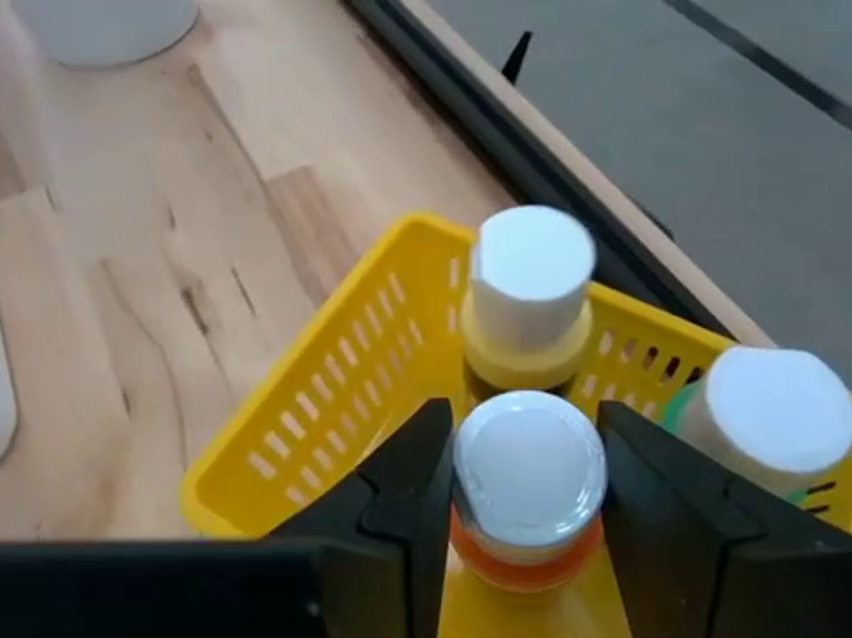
To end up at the white cap at x=535, y=253, should the yellow tray at x=372, y=359 be nudged left or right? right
With respect to the picture, does the white cap at x=535, y=253 head down or up to reach the yellow tray at x=372, y=359? down
Is the white cap at x=535, y=253 more than 0.05 m wide from edge to edge? Reply YES or NO. NO
If someone dragged the white cap at x=535, y=253 to the yellow tray at x=372, y=359, would that drag bring the object closer to the camera or farther from it? farther
